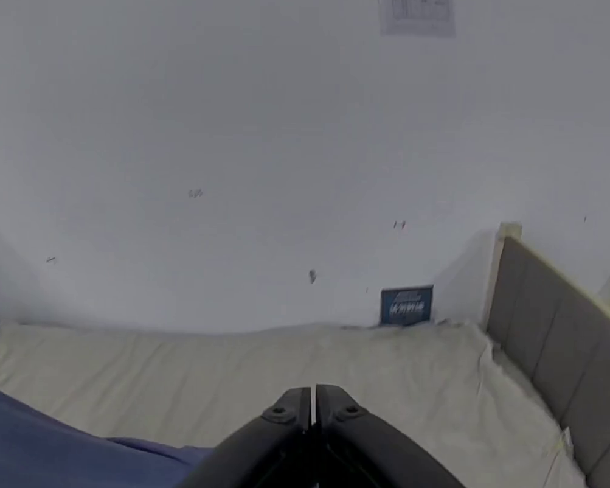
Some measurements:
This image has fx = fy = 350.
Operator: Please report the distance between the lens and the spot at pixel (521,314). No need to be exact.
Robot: around 80 cm
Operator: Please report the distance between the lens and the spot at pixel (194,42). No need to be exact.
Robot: around 85 cm
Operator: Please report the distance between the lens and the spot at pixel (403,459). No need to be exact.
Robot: around 6 cm
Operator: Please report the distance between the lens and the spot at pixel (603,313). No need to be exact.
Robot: around 50 cm
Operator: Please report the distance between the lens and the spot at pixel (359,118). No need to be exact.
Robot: around 92 cm
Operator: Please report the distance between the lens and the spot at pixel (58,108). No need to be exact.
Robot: around 91 cm
